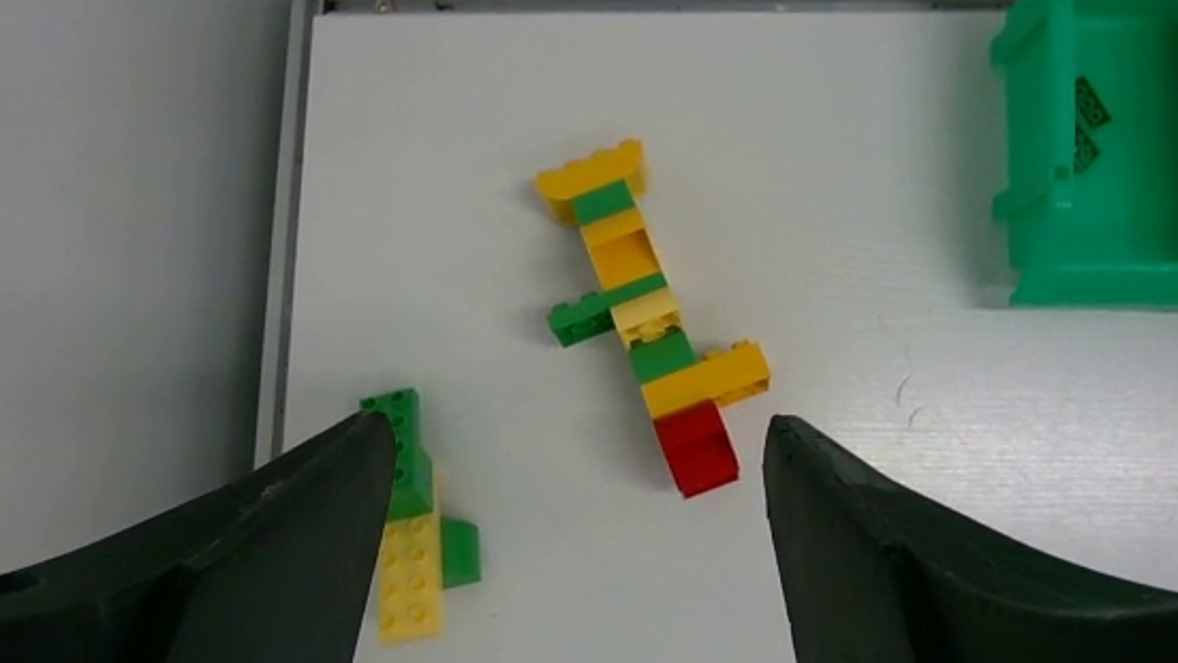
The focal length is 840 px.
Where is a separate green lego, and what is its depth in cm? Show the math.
Pixel: (659, 358)
Opposite edges: (632, 367), (690, 343)
Span in pixels = √((690 − 632)² + (367 − 343)²) = 63 px
Real span ≈ 3.1 cm
Distance = focal length × real span ÷ span in pixels = 840 × 3.1 ÷ 63 = 41.3 cm
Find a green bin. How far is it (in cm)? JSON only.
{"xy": [1140, 58], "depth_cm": 46.0}
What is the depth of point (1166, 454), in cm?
44.2
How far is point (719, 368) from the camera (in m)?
0.418
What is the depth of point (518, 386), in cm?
47.3
